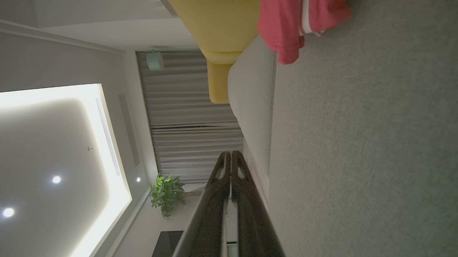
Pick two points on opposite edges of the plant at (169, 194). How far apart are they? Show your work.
Physical size ≈ 62.6 cm
Endpoints: (150, 198), (182, 193)
Size in pixels = √((182 − 150)² + (198 − 193)²) = 32 px
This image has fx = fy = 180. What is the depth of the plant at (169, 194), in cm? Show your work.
Distance = focal length × physical size ÷ size in pixels = 180 × 62.6 ÷ 32 = 352.1 cm
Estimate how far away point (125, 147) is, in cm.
343.3
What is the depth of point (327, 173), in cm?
18.5
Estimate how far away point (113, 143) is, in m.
3.090
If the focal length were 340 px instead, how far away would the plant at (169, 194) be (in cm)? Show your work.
Distance = focal length × physical size ÷ size in pixels = 340 × 62.6 ÷ 32 = 665.1 cm
